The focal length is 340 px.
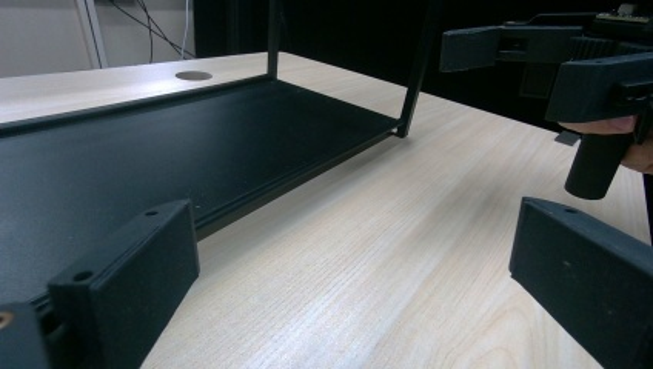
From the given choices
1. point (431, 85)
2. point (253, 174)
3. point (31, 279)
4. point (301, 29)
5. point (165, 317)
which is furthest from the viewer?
point (301, 29)

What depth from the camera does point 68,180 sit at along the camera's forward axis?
20.7cm

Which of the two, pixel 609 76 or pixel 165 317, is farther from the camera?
pixel 609 76

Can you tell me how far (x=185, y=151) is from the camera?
25.4 cm

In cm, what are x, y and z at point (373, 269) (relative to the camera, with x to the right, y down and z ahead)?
(2.6, 4.7, 18.4)

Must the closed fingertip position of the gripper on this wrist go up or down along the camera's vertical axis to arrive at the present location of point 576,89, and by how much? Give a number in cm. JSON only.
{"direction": "up", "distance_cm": 5.3}

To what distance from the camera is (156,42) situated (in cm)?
160.1

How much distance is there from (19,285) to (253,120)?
21.3cm

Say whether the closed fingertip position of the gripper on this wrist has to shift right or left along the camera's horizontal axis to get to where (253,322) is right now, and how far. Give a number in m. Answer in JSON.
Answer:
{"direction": "left", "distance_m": 0.042}

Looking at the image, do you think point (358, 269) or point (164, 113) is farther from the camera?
point (164, 113)

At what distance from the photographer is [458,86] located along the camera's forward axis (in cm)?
95.1

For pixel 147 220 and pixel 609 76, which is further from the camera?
pixel 609 76

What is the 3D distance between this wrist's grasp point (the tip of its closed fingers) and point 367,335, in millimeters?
71

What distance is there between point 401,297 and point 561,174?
0.24 metres

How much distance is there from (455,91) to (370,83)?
558 millimetres

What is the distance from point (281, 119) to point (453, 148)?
0.573 feet

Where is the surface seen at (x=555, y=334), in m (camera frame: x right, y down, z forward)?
(0.109, 0.071, 0.159)

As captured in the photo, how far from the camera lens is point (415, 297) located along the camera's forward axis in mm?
170

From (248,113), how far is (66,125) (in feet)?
0.49

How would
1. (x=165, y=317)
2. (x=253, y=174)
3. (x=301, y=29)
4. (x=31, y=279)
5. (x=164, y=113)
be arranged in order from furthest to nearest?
(x=301, y=29), (x=164, y=113), (x=253, y=174), (x=31, y=279), (x=165, y=317)

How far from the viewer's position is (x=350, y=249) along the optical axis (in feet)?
0.64

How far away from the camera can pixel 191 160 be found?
0.24 m

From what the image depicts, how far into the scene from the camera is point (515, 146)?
1.177 feet

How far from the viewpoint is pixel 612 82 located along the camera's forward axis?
159 millimetres

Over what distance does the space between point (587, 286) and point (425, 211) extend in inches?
6.49

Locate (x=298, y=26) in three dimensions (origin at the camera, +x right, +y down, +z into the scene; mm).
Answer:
(-115, -638, 1342)

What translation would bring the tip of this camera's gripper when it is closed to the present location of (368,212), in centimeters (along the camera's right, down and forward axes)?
(1.9, 1.1, 11.5)
